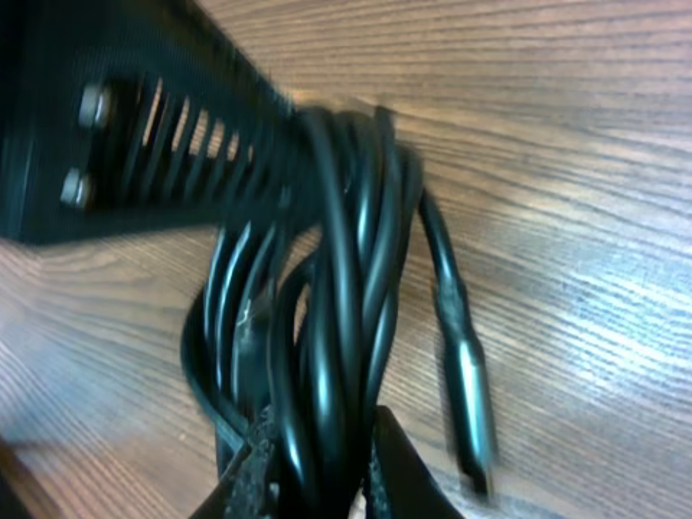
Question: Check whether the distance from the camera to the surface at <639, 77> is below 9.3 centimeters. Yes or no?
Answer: no

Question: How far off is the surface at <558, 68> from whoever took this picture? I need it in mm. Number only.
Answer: 237

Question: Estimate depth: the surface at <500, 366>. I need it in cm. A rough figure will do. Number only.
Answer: 22

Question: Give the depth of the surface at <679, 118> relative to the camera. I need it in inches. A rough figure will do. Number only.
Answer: 8

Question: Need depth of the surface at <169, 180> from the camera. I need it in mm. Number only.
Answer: 112

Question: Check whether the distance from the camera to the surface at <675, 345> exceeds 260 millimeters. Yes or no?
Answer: no

